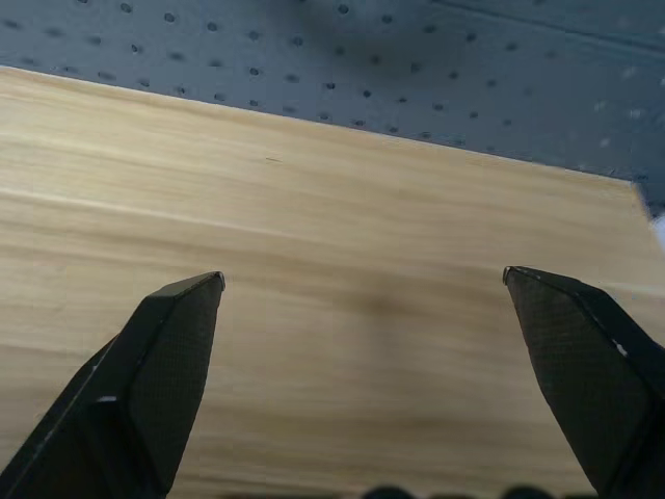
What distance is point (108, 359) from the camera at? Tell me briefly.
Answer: Point (108, 359) sits about 6.5 cm away.
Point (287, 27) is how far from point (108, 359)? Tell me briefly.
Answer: Around 22.1 cm.
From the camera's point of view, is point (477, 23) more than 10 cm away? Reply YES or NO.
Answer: YES
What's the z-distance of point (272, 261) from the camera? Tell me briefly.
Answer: Estimated at 21.5 cm.
